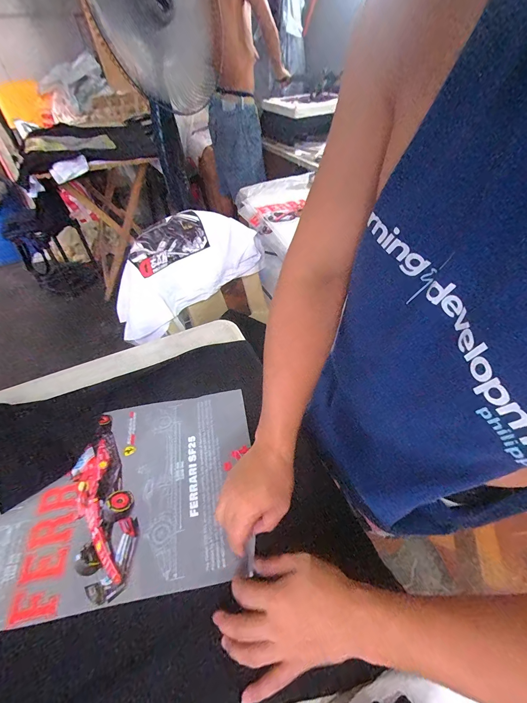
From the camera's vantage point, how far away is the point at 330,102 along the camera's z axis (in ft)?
6.33

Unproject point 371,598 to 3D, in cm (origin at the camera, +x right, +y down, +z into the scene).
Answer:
(10.4, 23.9, 28.9)

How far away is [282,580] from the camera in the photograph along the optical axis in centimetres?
32.7

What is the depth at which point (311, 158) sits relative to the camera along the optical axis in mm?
1714

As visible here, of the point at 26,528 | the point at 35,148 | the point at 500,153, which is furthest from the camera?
the point at 35,148

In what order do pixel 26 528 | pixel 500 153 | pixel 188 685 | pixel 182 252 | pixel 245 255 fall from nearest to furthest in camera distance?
pixel 500 153
pixel 188 685
pixel 26 528
pixel 182 252
pixel 245 255

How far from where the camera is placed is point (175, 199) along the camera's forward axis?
8.408ft

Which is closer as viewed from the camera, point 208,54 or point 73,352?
point 208,54

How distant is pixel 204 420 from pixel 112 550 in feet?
0.71

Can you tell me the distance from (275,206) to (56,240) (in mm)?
1973

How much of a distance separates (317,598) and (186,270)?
36.47 inches

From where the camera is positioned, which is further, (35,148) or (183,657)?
(35,148)

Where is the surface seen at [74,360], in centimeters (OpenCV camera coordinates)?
(-134.9, 6.6, 213.7)

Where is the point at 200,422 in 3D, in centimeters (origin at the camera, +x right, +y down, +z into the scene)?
(-11.1, 12.5, 52.7)

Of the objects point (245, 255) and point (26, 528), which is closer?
point (26, 528)

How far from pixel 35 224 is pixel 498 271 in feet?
8.39

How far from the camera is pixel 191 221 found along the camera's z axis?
973 mm

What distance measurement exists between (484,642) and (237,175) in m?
2.29

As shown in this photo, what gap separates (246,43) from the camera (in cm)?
165.0

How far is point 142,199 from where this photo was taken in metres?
2.21

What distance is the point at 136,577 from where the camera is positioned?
0.38 meters

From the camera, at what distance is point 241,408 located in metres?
0.54

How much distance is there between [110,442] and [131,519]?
0.14 metres
